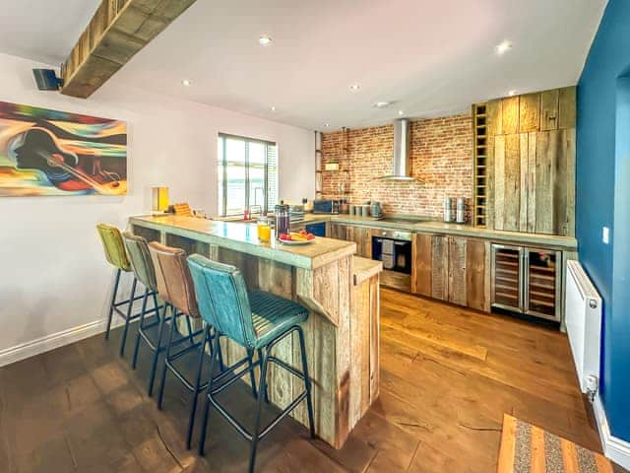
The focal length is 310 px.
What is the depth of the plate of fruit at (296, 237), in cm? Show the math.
Endpoints: (278, 240), (315, 235)
Real size ≈ 21.5 cm
Apparent size = √((315 - 278)² + (240 - 235)²) = 37 px
Depth = focal length · real size / apparent size = 310 · 21.5 / 37 = 180.1 cm
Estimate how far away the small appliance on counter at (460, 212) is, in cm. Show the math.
Endpoints: (461, 197), (460, 223)
Real size ≈ 38.1 cm
Apparent size = √((461 - 460)² + (223 - 197)²) = 26 px
Depth = focal length · real size / apparent size = 310 · 38.1 / 26 = 454.3 cm
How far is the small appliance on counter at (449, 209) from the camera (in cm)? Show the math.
Endpoints: (448, 196), (448, 222)
Real size ≈ 38.6 cm
Apparent size = 222 - 196 = 26 px
Depth = focal length · real size / apparent size = 310 · 38.6 / 26 = 460.2 cm
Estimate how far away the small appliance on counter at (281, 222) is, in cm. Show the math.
Endpoints: (281, 203), (283, 235)
Real size ≈ 19.3 cm
Apparent size = √((283 - 281)² + (235 - 203)²) = 32 px
Depth = focal length · real size / apparent size = 310 · 19.3 / 32 = 187.0 cm
